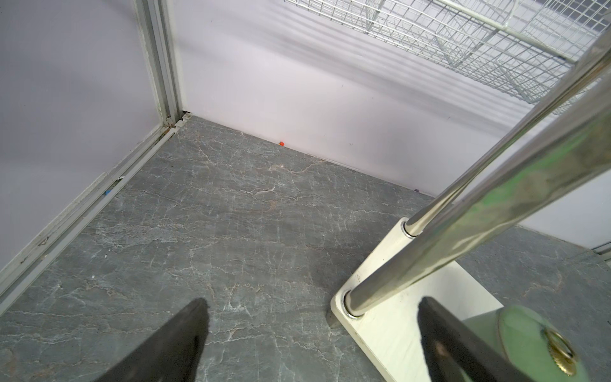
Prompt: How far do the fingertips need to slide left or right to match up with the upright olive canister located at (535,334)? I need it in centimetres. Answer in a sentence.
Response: The arm's lateral step to align the jaws with the upright olive canister located at (535,334) is 19.5 cm right.

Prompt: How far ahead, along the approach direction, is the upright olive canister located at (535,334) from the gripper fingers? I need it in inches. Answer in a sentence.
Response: Counting only the direction the gripper points, the upright olive canister located at (535,334) is ahead of the jaw tips by 1.9 in.

